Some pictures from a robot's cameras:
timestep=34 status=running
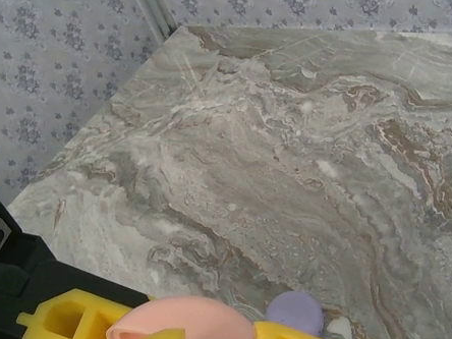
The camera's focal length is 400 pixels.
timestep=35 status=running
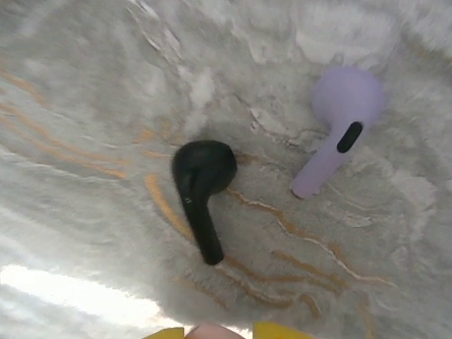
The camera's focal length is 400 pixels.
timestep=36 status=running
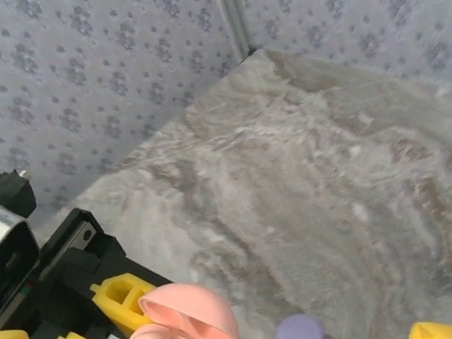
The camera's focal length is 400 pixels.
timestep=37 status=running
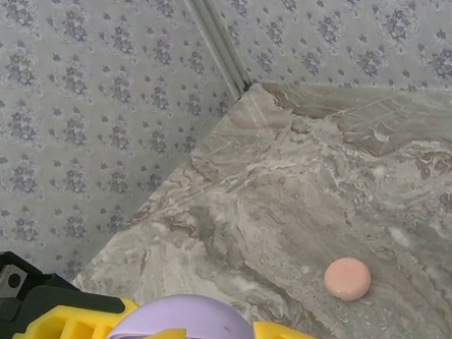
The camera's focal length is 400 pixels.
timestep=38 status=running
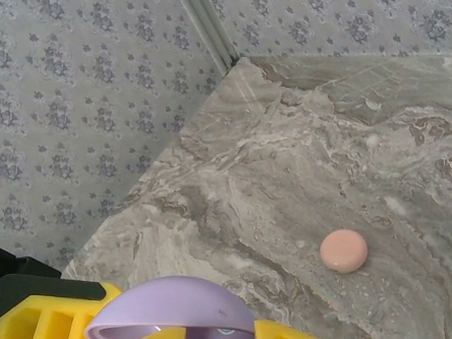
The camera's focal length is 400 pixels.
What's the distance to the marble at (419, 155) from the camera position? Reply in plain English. Looking through the camera, the marble at (419, 155) is about 0.480 m away.
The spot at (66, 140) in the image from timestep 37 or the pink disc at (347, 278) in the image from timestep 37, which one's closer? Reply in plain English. Between the pink disc at (347, 278) in the image from timestep 37 and the spot at (66, 140) in the image from timestep 37, the one more in the foreground is the pink disc at (347, 278) in the image from timestep 37.
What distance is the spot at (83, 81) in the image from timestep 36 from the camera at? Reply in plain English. The camera's distance to the spot at (83, 81) in the image from timestep 36 comes out to 0.729 m.
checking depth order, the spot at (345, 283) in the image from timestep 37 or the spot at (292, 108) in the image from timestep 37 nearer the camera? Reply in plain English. For the spot at (345, 283) in the image from timestep 37 versus the spot at (292, 108) in the image from timestep 37, closer to the camera is the spot at (345, 283) in the image from timestep 37.
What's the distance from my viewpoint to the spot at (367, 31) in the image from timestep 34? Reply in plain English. Relative to the camera, the spot at (367, 31) in the image from timestep 34 sits at a depth of 0.590 m.
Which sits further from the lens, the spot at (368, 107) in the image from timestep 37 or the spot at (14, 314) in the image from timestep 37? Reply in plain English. Between the spot at (14, 314) in the image from timestep 37 and the spot at (368, 107) in the image from timestep 37, the one lying at greater depth is the spot at (368, 107) in the image from timestep 37.
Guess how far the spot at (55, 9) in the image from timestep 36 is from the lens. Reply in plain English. As far as I can tell, the spot at (55, 9) in the image from timestep 36 is 0.661 m from the camera.
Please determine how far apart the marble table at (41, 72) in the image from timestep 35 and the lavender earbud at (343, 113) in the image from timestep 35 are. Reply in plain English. The real-world distance between the marble table at (41, 72) in the image from timestep 35 and the lavender earbud at (343, 113) in the image from timestep 35 is approximately 0.079 m.
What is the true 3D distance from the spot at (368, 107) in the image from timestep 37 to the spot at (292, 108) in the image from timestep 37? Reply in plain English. The direct distance between the spot at (368, 107) in the image from timestep 37 and the spot at (292, 108) in the image from timestep 37 works out to 0.141 m.
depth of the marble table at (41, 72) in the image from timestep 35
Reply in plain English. The distance between the lens and the marble table at (41, 72) in the image from timestep 35 is 0.106 m.
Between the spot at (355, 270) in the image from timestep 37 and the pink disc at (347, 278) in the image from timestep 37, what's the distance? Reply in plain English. Taking depth into account, the spot at (355, 270) in the image from timestep 37 and the pink disc at (347, 278) in the image from timestep 37 are 0.013 m apart.
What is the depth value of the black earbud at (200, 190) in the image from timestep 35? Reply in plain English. The estimated depth of the black earbud at (200, 190) in the image from timestep 35 from the camera is 0.097 m.
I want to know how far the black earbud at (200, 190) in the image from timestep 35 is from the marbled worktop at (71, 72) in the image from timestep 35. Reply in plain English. The segment joining the black earbud at (200, 190) in the image from timestep 35 and the marbled worktop at (71, 72) in the image from timestep 35 has a length of 0.047 m.
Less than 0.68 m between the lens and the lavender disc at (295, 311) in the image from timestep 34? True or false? True
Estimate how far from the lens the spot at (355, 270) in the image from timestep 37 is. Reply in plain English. From where the picture was taken, the spot at (355, 270) in the image from timestep 37 is about 0.429 m away.
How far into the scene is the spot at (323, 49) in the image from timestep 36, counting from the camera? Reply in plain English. The range from the camera to the spot at (323, 49) in the image from timestep 36 is 0.776 m.
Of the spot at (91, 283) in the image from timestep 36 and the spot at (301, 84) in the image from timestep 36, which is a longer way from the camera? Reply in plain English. Of the spot at (91, 283) in the image from timestep 36 and the spot at (301, 84) in the image from timestep 36, the camera is farther from the spot at (301, 84) in the image from timestep 36.
